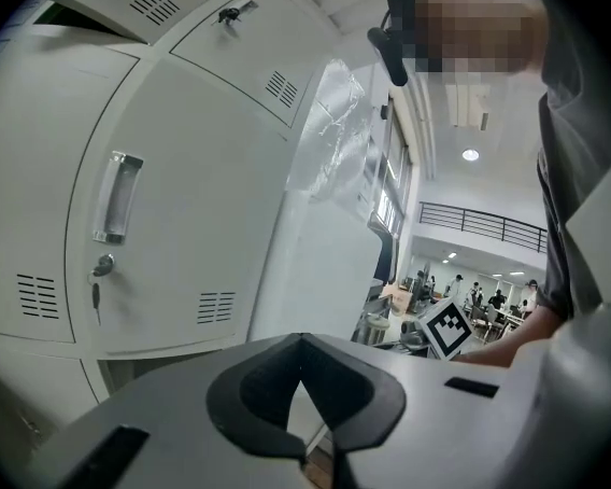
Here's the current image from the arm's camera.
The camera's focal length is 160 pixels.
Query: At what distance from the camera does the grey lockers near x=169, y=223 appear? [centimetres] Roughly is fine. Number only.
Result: 18
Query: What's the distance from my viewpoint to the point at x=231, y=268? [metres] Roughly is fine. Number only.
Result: 0.27
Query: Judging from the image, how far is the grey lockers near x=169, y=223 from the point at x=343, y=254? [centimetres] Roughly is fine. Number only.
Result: 41
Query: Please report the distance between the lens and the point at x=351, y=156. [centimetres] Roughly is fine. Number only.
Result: 62
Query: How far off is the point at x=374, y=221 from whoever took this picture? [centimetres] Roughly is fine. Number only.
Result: 194
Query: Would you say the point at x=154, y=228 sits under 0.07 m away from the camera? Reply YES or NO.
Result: NO
